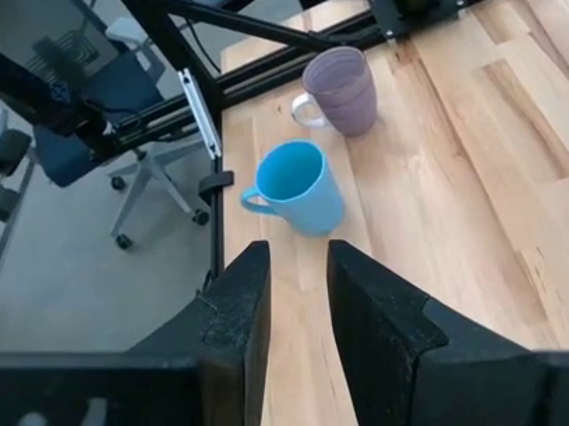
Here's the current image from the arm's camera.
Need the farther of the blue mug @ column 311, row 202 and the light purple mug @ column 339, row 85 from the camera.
the light purple mug
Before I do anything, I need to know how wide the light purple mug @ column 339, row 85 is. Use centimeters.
9.9 cm
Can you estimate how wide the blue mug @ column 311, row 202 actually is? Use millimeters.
112 mm
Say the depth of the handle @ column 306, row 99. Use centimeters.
59.0 cm
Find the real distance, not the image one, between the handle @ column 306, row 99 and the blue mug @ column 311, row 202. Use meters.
0.152 m
